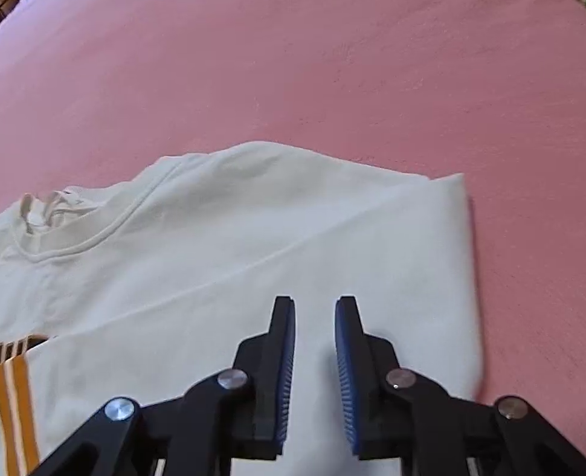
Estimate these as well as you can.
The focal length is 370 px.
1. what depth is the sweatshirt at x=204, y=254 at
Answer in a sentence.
The distance from the camera to the sweatshirt at x=204, y=254 comes out to 19.7 cm.
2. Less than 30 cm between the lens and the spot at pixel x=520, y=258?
Yes
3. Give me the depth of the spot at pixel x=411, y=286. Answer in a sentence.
The spot at pixel x=411, y=286 has a depth from the camera of 15.1 cm.
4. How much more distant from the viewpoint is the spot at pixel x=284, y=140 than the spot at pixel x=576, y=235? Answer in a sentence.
Taking the spot at pixel x=576, y=235 as the reference, the spot at pixel x=284, y=140 is farther away by 7.8 cm.
